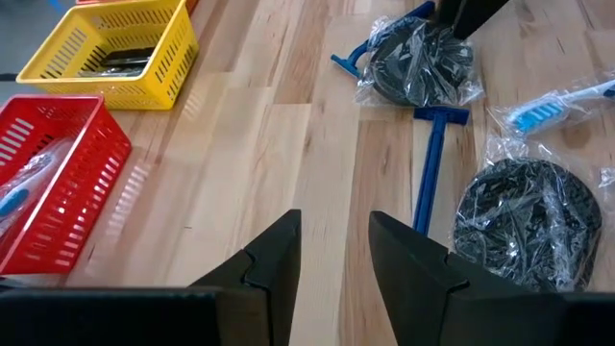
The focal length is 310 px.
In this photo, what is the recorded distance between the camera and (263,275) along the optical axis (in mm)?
63

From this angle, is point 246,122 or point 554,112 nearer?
point 554,112

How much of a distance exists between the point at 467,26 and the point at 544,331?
0.788ft

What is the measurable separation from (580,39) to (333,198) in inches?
9.42

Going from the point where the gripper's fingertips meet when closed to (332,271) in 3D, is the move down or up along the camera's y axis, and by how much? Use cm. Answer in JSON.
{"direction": "down", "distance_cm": 4.5}

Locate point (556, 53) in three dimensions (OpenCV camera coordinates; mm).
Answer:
(200, -99, 249)

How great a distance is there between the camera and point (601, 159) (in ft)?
0.672

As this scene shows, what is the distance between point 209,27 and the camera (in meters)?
0.370

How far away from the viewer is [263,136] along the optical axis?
0.903ft

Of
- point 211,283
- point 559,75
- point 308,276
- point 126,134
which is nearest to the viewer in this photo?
point 211,283

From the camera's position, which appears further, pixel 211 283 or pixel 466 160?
pixel 466 160

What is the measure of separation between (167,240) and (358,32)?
0.861 ft

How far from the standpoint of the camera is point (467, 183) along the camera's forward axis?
21.7 cm

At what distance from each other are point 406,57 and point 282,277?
0.802ft

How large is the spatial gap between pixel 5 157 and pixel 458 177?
0.392 m

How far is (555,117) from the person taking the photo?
21.9cm

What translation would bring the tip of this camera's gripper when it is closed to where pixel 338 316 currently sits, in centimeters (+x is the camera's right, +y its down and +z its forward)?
(0.8, 7.0, 8.6)

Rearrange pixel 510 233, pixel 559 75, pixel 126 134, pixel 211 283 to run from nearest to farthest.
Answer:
1. pixel 211 283
2. pixel 510 233
3. pixel 559 75
4. pixel 126 134

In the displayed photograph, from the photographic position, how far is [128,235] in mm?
258

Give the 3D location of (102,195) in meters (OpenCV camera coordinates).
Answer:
(-0.185, 0.018, 0.275)

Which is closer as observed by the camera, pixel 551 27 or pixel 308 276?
pixel 308 276

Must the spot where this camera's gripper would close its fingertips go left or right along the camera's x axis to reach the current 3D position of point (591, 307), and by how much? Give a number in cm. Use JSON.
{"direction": "right", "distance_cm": 2.1}

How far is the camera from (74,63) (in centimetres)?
34.3

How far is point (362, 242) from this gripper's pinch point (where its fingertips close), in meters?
0.111

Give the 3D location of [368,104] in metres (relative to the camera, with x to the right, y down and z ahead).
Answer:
(0.050, -0.061, 0.267)

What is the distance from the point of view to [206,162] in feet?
0.905

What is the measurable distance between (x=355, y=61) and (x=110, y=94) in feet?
0.765
